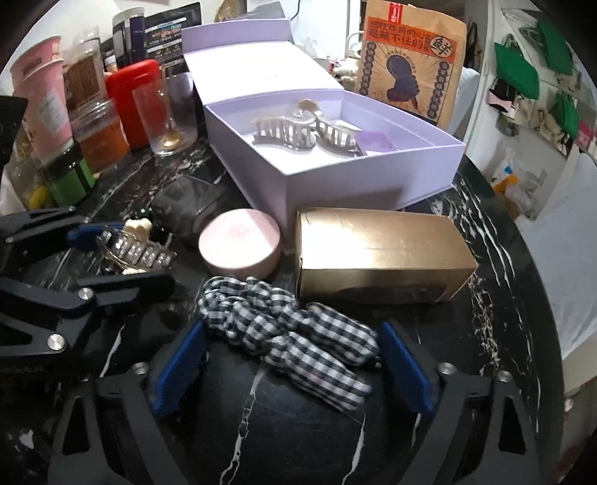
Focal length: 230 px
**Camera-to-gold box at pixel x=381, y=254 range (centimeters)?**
10.1

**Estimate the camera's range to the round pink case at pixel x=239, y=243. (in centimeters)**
13.0

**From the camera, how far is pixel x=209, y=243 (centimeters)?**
13.0

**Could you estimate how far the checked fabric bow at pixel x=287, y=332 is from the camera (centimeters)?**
10.2

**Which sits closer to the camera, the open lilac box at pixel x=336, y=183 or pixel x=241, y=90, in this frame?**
open lilac box at pixel x=336, y=183

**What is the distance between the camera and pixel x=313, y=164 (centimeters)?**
22.5

